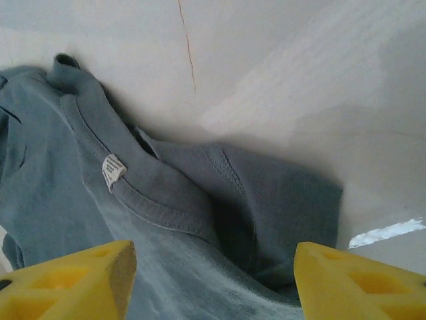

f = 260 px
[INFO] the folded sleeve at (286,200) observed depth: 4.9 in
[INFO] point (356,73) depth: 4.2 in
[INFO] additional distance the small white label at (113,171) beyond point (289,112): 1.5 in
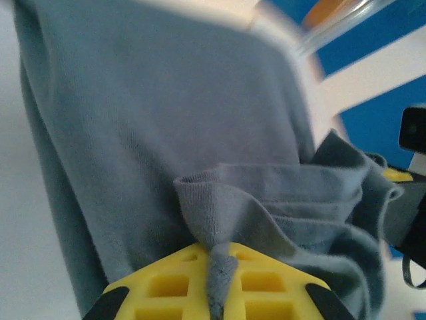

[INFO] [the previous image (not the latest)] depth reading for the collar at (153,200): 5.6 in
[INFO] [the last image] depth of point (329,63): 30.2 in
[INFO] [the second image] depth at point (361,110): 28.1 in
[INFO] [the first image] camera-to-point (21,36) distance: 10.1 in
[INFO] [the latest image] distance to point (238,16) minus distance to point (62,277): 14.4 in
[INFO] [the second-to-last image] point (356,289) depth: 2.4 in
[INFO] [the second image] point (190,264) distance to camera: 2.9 in
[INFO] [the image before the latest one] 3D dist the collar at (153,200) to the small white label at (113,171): 1.6 in
